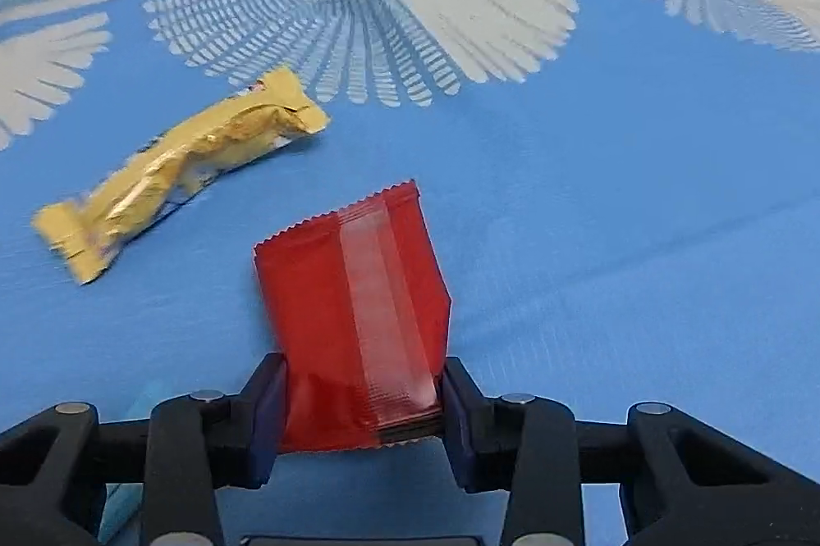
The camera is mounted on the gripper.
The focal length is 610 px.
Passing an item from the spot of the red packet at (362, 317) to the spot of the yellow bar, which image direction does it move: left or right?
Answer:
left
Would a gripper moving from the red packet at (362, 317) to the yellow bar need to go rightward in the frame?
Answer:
no
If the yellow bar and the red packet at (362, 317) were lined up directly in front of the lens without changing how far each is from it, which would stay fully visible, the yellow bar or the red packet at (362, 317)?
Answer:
the red packet
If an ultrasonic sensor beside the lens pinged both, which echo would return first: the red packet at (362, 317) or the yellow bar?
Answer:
the red packet
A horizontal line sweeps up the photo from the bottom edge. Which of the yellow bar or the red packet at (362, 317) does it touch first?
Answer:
the red packet
